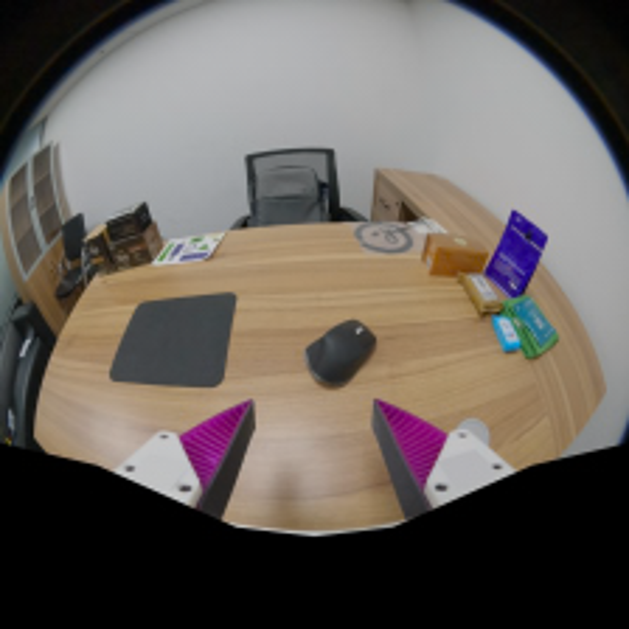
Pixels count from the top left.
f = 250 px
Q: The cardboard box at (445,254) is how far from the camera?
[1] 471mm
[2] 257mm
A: [1] 471mm
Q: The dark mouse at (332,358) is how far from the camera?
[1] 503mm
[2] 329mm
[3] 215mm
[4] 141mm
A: [2] 329mm
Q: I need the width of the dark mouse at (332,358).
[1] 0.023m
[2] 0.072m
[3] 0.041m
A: [2] 0.072m
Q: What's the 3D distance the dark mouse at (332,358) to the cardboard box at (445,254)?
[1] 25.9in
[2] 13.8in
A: [2] 13.8in
